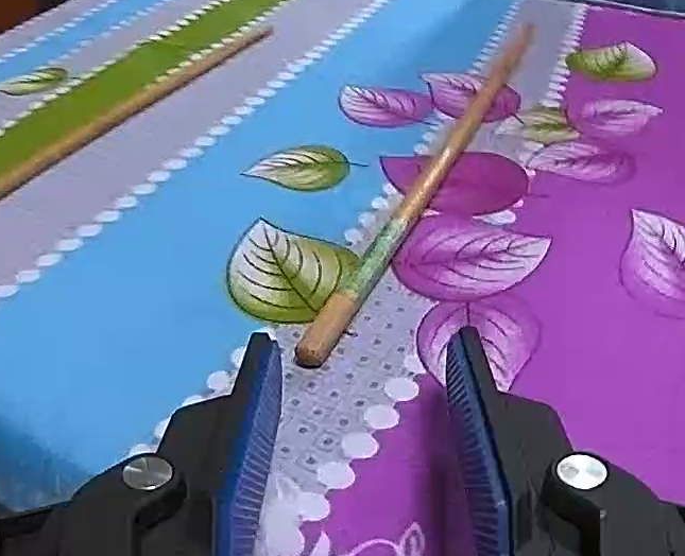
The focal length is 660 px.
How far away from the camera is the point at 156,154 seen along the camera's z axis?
0.24 metres

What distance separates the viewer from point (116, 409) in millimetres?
145

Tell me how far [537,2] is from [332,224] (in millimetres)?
237

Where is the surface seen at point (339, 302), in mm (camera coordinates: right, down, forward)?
(-1, 6, 161)

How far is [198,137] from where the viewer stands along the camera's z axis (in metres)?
0.24

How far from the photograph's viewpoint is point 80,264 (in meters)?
0.19

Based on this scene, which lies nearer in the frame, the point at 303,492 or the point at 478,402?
the point at 478,402

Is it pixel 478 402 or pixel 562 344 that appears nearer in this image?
pixel 478 402

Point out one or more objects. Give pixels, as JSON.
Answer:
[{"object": "green band", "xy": [378, 255]}]

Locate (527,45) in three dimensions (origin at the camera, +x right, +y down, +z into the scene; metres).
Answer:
(0.090, -0.112, 0.295)

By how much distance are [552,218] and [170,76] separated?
0.20 metres

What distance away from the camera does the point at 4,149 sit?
253 mm

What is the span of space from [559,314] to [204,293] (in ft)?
0.31

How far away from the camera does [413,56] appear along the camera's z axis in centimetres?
29.0

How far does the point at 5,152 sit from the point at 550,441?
0.25 meters

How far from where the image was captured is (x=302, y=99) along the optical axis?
265 millimetres

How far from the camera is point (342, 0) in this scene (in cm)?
36.4

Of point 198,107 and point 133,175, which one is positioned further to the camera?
point 198,107
